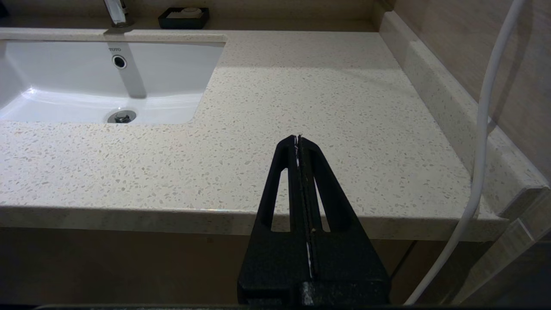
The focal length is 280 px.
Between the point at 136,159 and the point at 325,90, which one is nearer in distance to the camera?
the point at 136,159

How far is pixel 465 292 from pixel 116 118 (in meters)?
0.659

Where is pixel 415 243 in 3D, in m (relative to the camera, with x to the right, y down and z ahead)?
(0.149, 0.094, 0.297)

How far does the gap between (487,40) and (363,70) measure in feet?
0.595

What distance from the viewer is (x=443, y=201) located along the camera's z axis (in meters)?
0.259

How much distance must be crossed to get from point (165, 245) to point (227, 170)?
0.388 feet

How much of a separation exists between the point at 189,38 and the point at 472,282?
610 millimetres

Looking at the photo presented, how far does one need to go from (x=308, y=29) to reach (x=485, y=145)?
1.459ft

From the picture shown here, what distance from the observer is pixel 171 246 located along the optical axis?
0.315 metres

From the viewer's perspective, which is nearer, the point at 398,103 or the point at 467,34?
the point at 467,34

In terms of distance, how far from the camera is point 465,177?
28.2cm

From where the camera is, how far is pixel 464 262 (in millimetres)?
311

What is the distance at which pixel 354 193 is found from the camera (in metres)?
0.263

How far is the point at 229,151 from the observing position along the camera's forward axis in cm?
30.5

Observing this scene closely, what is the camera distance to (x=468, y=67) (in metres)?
0.314

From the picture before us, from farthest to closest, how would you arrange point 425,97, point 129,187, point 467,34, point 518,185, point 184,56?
1. point 184,56
2. point 425,97
3. point 467,34
4. point 129,187
5. point 518,185

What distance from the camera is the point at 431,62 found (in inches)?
14.54

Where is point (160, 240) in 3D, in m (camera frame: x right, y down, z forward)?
(-0.129, 0.093, 0.307)

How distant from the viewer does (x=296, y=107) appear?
368mm

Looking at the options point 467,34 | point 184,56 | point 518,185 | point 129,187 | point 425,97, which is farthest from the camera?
point 184,56

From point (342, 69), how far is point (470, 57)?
18.2 centimetres

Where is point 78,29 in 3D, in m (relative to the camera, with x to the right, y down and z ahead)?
(-0.434, -0.278, 0.600)
